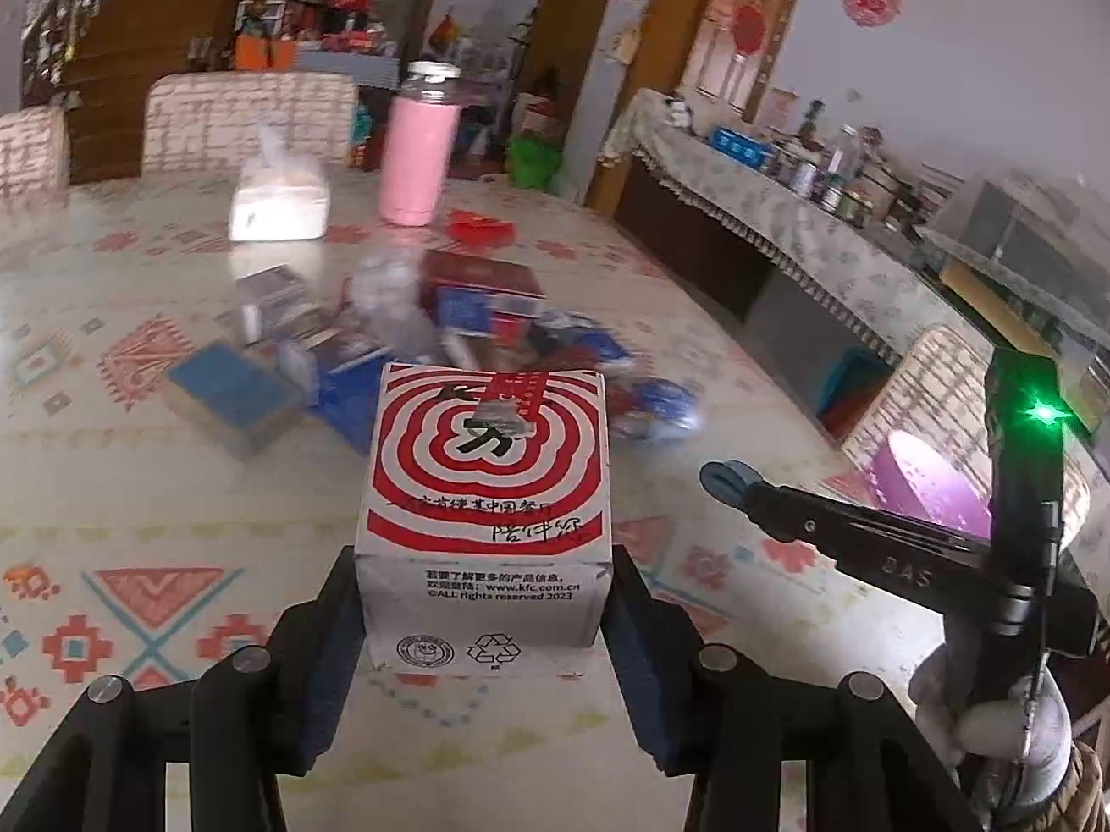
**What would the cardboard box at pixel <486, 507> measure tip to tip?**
74 millimetres

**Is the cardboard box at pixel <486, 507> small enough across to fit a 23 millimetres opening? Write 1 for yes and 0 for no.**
0

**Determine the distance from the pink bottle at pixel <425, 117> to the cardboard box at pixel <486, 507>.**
491 millimetres

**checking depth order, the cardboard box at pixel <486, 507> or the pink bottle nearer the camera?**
the cardboard box

